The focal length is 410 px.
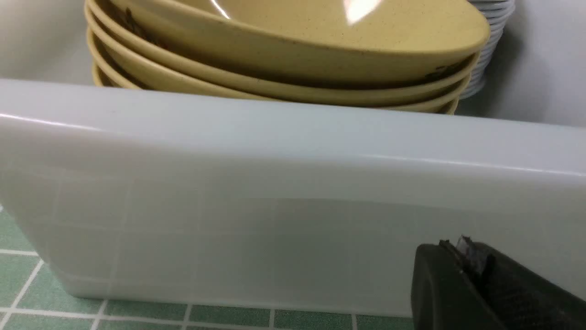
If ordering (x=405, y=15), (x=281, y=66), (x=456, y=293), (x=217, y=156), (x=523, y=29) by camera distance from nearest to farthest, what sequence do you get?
(x=456, y=293) < (x=217, y=156) < (x=281, y=66) < (x=405, y=15) < (x=523, y=29)

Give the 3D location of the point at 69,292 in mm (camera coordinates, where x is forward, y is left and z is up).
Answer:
(223, 121, -65)

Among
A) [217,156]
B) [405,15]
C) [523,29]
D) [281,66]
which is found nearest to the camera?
[217,156]

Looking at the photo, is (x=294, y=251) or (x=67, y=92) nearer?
(x=67, y=92)

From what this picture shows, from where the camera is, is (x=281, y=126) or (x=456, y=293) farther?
(x=281, y=126)

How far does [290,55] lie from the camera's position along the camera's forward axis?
155 millimetres

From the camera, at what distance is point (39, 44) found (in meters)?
0.241

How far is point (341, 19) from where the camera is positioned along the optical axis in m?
0.300

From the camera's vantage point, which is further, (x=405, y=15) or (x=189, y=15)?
(x=405, y=15)

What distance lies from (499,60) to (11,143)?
426mm

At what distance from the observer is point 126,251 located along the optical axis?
0.185 metres

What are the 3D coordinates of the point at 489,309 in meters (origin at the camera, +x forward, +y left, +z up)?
(0.087, -0.041, -0.029)

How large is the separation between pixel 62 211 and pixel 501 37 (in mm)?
422

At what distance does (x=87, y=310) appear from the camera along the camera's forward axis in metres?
0.223

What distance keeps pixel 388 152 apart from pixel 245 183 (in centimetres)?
4.4

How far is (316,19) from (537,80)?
0.664ft

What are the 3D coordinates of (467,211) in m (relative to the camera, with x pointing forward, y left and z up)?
(0.138, -0.057, -0.014)

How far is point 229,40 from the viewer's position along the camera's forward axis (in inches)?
6.07

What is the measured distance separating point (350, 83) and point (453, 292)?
9.8 centimetres

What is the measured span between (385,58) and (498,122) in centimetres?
4.9

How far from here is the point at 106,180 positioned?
0.465 feet

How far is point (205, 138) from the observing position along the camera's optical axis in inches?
4.73

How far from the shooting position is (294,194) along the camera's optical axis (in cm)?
12.6
